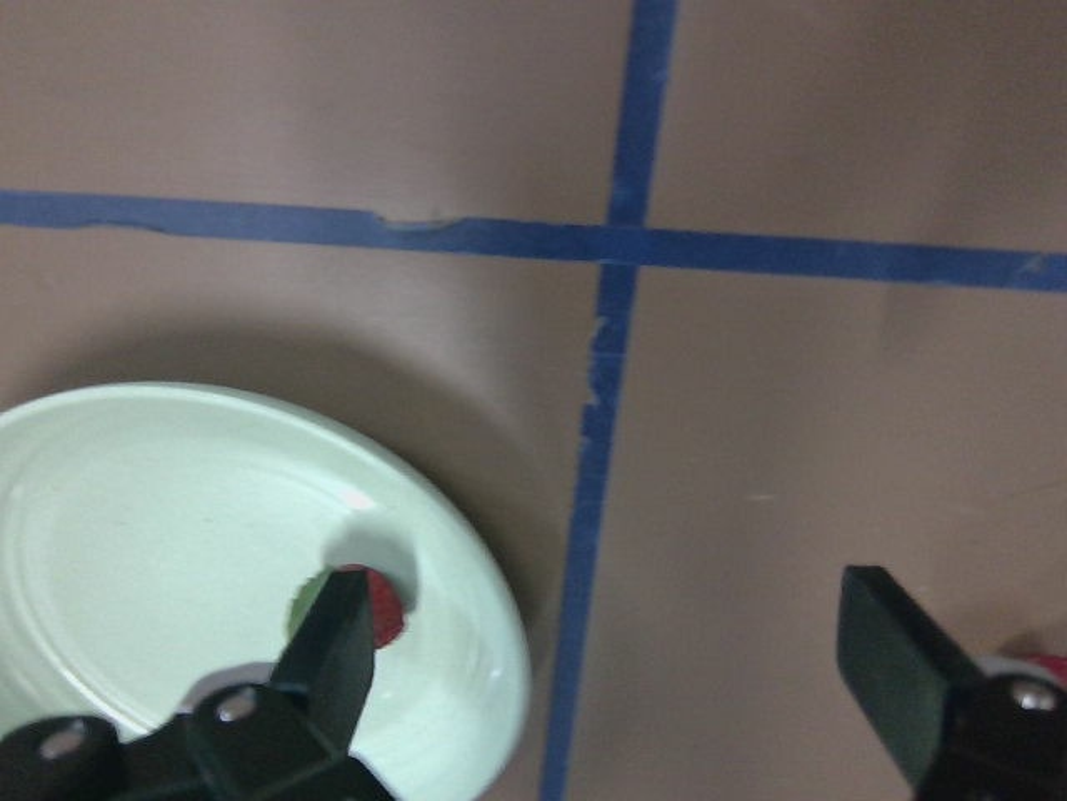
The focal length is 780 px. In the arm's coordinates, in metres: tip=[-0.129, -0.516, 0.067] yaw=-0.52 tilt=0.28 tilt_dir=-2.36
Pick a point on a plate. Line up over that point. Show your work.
Plate: at (172, 509)
Where the gripper would land: (610, 423)
Gap right in the picture ≈ -0.134 m
Gap up in the picture ≈ -0.030 m
Picture right, in the arm's axes = (cos(yaw), sin(yaw)) = (cos(-0.52), sin(-0.52)) = (0.868, -0.497)
Picture up, in the arm's axes = (-sin(yaw), cos(yaw)) = (0.497, 0.868)
Move = gap right × picture right + gap up × picture up = -0.134 × (0.868, -0.497) + (-0.030) × (0.497, 0.868) = (-0.131, 0.041) m
Target = tip + move = (-0.129, -0.516) + (-0.131, 0.041) = (-0.260, -0.475) m
Length of the move = √((-0.131)² + 0.041²) = 0.137 m
Lined up already (within 0.02 m)? 0.137 ≥ 0.02, so no
